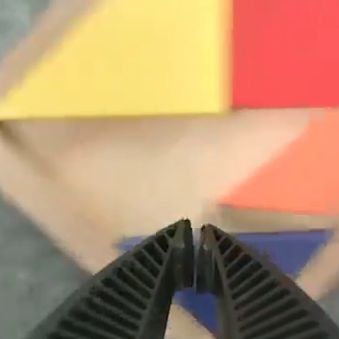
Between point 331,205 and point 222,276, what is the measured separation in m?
0.046

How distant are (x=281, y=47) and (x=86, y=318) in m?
0.090

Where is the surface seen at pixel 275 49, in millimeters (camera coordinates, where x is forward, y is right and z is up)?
(126, 31, 36)

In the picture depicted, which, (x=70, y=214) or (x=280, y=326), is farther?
(x=70, y=214)

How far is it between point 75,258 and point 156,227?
1.09 inches

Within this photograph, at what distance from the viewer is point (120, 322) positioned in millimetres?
92

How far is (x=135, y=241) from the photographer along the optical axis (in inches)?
5.36

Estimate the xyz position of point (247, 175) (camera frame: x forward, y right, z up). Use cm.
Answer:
(13.4, 2.4, -0.2)

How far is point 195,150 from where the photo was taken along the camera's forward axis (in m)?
0.135

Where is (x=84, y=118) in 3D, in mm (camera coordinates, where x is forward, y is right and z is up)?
(132, -25, 15)

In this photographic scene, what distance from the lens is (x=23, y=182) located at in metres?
0.133

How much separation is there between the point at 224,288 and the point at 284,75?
65 millimetres

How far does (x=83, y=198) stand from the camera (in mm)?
135

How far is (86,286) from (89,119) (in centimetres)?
5.3

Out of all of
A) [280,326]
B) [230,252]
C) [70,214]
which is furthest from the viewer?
[70,214]

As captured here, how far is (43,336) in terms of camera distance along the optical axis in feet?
0.280

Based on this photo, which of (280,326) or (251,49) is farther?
(251,49)

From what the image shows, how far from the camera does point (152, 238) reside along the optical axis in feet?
0.375

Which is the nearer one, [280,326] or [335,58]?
[280,326]

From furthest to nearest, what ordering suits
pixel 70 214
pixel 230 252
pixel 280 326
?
pixel 70 214 → pixel 230 252 → pixel 280 326

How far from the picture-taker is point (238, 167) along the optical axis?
0.134 meters

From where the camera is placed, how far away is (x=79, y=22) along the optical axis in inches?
5.10
